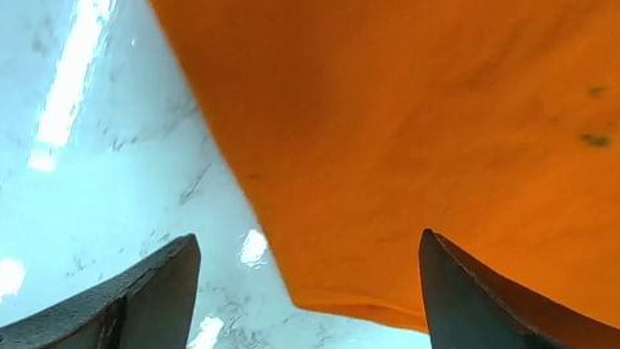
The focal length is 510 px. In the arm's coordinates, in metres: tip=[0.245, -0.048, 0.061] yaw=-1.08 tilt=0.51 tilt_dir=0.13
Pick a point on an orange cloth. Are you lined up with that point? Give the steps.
Orange cloth: pixel (472, 59)
Going straight down, the gripper lands at: (281, 182)
Gap right in the image ≈ 0.071 m
Gap up in the image ≈ 0.045 m
Image right, in the arm's axes = (cos(yaw), sin(yaw)) = (cos(-1.08), sin(-1.08)) = (0.471, -0.882)
Image up, in the arm's axes = (-sin(yaw), cos(yaw)) = (0.882, 0.471)
Move = gap right · image right + gap up · image up = 0.071 · (0.471, -0.882) + 0.045 · (0.882, 0.471) = (0.073, -0.041) m
Goal = tip + move = (0.245, -0.048) + (0.073, -0.041) = (0.318, -0.089) m
Distance to move = √(0.073² + (-0.041)²) = 0.084 m
Lined up (within 0.02 m)? 0.084 ≥ 0.02, so no
